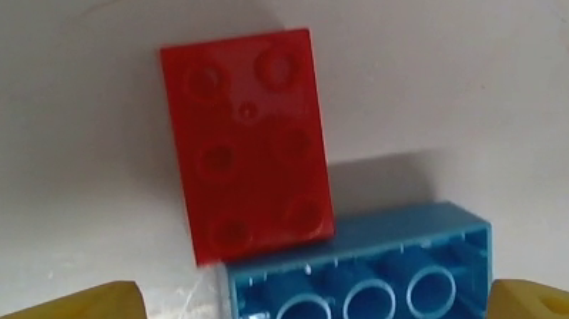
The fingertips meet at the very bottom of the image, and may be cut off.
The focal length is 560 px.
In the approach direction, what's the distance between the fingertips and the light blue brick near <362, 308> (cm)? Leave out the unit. 2.8
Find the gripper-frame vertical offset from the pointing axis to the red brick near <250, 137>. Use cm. 1.4 up
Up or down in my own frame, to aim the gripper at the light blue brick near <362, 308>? down
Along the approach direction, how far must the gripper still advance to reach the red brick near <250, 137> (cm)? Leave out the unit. 3.4
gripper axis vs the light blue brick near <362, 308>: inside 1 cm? Nope
